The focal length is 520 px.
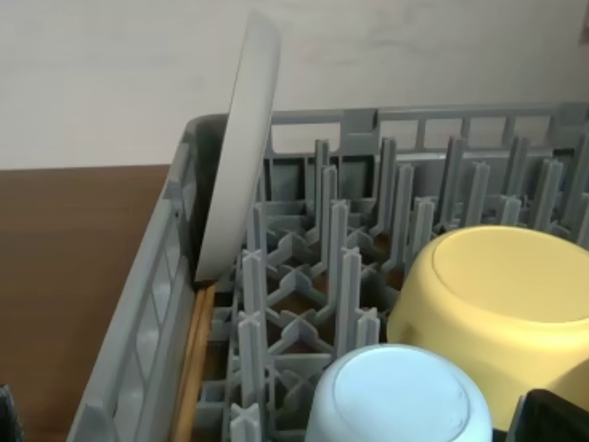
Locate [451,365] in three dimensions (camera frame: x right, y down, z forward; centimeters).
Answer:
(5.5, 5.0, 18.4)

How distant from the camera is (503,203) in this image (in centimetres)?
43.6

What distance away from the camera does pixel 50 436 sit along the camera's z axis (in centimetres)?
28.5

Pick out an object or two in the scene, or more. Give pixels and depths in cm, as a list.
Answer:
- light-blue cup (400, 426): 16.2 cm
- rack (134, 368): 22.1 cm

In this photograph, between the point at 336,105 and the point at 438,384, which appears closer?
the point at 438,384

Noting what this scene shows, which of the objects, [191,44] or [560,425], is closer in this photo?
[560,425]

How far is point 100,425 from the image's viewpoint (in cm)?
18.0

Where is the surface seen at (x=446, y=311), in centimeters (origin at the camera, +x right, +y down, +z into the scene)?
(6.8, 4.0, 23.9)

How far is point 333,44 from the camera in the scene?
0.56 metres

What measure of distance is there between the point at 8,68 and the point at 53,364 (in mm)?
379

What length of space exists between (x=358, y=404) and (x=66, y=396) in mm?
218

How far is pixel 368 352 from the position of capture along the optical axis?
0.19 meters

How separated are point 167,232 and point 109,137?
1.159 feet

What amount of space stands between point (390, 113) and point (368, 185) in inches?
2.74

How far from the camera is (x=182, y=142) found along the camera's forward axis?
40.0cm

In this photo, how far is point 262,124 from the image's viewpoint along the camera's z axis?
30.0cm

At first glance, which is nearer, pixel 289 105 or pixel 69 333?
pixel 69 333

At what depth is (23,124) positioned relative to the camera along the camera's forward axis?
589 millimetres
